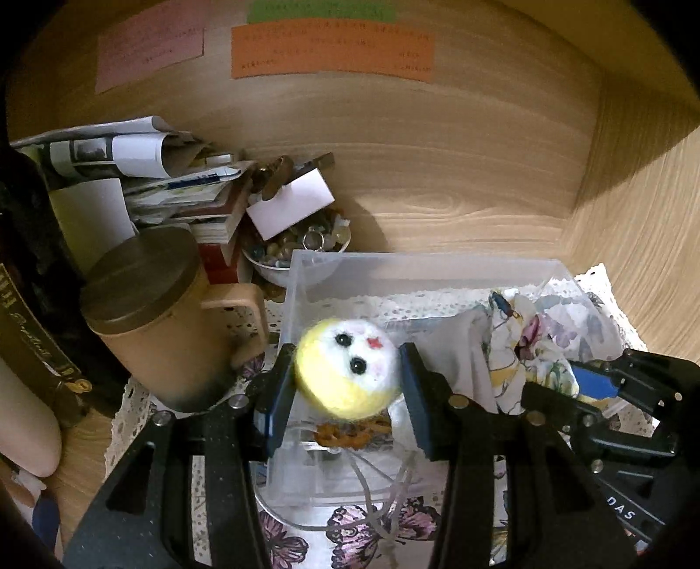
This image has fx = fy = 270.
Along the camera axes (x right, y up, z forward), how far is the yellow plush ball from the camera in each direction? Give signed values in cm. -0.1, -2.9, 9.7
Determine the 3D coordinates of the tan mug in the camera frame, defined as x right, y up, z forward, and express them in cm. -10.0, -0.7, 10.5
